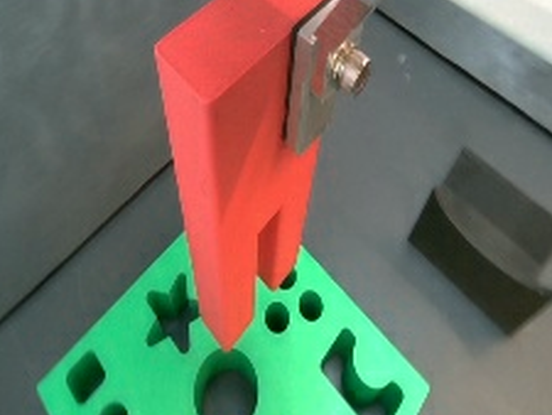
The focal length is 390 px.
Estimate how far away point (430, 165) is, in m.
0.470
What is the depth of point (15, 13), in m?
0.321
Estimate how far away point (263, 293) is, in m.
0.345
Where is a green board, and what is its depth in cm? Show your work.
Position in the image: (307, 408)
Opposite edges: (57, 360), (408, 360)
Size in the image = 408 - 57 = 351 px
Actual size ≈ 29.3 cm
Distance from the camera = focal length · actual size / size in the image = 390 · 29.3 / 351 = 32.6 cm
